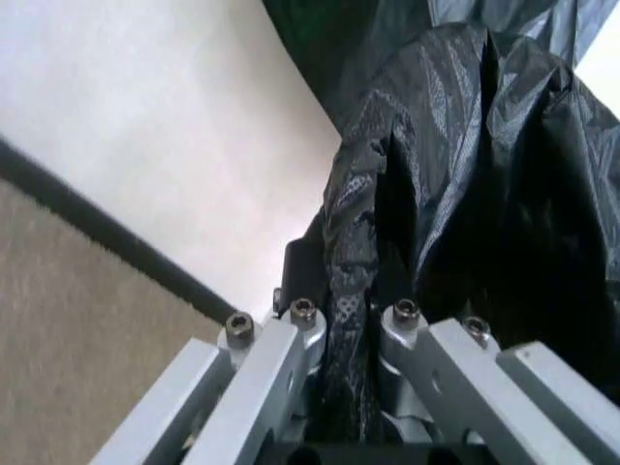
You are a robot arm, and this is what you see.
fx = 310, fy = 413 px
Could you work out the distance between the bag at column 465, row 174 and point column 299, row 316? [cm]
9.6 cm.
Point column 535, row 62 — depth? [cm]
13.8 cm.
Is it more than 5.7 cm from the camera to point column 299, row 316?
Yes.
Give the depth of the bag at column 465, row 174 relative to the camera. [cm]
13.8 cm.
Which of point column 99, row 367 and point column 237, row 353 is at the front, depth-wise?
Point column 237, row 353.
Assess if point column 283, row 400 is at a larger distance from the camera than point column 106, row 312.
No.
